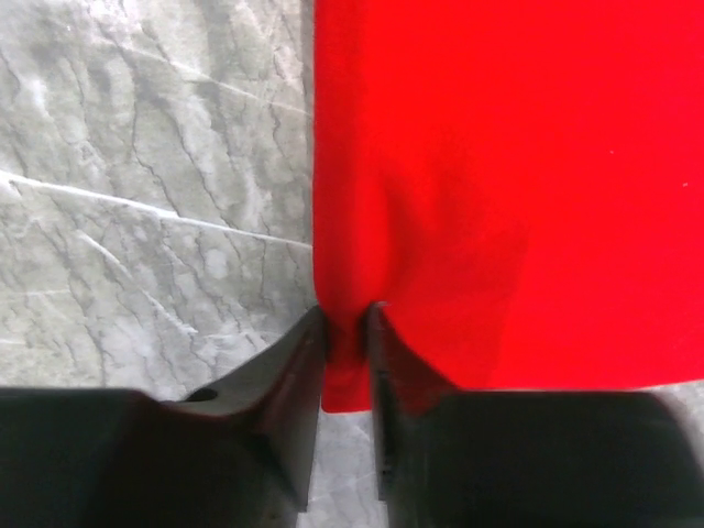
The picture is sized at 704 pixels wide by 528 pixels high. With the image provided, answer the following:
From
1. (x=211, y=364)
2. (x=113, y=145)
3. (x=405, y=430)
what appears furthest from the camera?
(x=211, y=364)

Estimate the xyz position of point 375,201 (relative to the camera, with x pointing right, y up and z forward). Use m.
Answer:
(0.005, 0.018, 0.131)

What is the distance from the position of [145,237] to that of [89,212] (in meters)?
0.016

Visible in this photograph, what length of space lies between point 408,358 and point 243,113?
0.080 meters

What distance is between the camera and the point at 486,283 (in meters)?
0.145

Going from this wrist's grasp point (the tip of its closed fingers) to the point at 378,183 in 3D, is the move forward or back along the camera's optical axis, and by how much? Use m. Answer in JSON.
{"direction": "back", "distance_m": 0.021}

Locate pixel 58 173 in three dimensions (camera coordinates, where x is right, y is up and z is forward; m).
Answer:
(-0.083, 0.024, 0.118)

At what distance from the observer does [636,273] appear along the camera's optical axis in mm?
152

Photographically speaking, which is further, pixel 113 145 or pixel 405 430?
pixel 113 145

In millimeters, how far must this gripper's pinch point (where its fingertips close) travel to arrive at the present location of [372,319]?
22

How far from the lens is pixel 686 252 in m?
0.151

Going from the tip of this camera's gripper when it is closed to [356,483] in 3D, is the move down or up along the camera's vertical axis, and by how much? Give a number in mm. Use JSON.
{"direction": "down", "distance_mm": 79}

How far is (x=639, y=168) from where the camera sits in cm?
13.6

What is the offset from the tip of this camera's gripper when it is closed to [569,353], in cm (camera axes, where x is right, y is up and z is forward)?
(8.3, -1.6, 1.2)

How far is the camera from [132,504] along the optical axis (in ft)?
0.117

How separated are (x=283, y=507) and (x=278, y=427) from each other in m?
0.018

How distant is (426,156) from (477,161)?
0.016m

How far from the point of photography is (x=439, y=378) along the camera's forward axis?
0.087m

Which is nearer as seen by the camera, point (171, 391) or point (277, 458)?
point (277, 458)

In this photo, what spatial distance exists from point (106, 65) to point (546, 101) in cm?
12.0

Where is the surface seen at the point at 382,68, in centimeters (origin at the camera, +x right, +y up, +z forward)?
(0.6, 5.2, 11.6)

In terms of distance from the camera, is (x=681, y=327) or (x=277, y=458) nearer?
(x=277, y=458)

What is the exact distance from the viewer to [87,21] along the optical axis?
106 millimetres

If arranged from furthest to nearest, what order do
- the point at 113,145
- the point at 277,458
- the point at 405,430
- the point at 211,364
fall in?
the point at 211,364, the point at 113,145, the point at 277,458, the point at 405,430

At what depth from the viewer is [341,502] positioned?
7.56 inches

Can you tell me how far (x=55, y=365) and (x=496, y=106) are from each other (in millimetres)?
160

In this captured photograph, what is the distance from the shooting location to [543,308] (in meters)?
0.152
